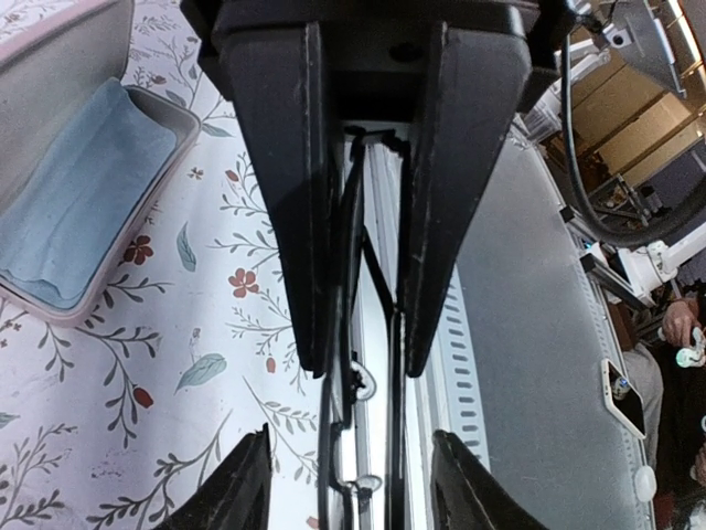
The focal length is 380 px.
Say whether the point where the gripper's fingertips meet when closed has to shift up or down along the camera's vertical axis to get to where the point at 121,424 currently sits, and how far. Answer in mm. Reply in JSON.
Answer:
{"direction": "down", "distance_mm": 21}

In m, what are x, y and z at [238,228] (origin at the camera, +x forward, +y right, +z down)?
(0.225, -0.068, -0.020)

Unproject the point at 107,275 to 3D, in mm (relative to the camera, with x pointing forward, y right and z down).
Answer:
(154, -115, 8)

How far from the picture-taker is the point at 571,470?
0.950ft

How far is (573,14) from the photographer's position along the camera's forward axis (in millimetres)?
67

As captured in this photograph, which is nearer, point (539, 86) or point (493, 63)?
point (493, 63)

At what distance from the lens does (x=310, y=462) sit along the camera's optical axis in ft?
0.58

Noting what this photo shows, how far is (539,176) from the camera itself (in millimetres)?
685

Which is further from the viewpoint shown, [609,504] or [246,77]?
[609,504]

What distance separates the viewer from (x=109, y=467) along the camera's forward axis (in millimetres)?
122

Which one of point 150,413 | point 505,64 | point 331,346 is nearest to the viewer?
point 505,64

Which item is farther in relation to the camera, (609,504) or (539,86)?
(609,504)

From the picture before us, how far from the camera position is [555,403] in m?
0.33

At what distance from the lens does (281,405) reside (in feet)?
0.60

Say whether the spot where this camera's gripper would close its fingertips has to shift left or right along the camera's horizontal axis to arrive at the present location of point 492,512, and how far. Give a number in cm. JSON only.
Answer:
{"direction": "right", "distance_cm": 2.6}

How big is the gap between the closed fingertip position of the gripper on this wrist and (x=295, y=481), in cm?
9.8

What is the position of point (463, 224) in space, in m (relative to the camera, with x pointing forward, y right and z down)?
(0.075, 0.023, -0.007)

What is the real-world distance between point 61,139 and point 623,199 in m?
3.53

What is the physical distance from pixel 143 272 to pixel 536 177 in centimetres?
69.8

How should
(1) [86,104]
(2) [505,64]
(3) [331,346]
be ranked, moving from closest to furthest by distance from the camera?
(2) [505,64], (3) [331,346], (1) [86,104]

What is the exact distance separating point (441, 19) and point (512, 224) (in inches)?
17.38

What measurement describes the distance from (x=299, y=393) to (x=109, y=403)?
3.89 inches

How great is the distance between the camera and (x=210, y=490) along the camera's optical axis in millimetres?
63

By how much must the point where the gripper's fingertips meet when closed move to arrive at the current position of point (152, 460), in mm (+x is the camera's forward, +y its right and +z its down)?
(41, -88, 37)

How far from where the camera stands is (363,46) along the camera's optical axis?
7.5 centimetres

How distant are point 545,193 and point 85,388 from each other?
72.8 centimetres

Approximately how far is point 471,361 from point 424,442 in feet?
0.29
